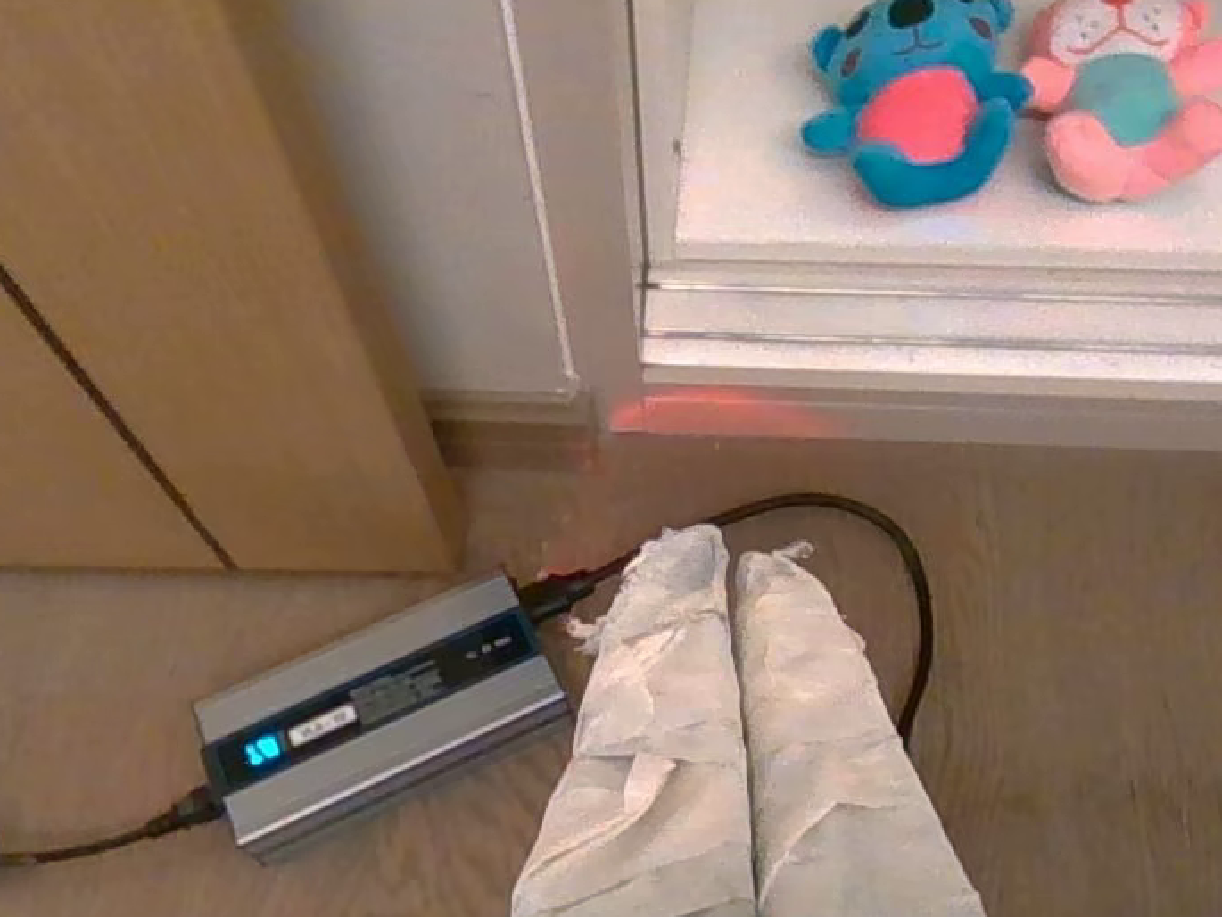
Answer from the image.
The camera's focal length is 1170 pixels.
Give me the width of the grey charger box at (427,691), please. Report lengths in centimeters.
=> 11.0 centimeters
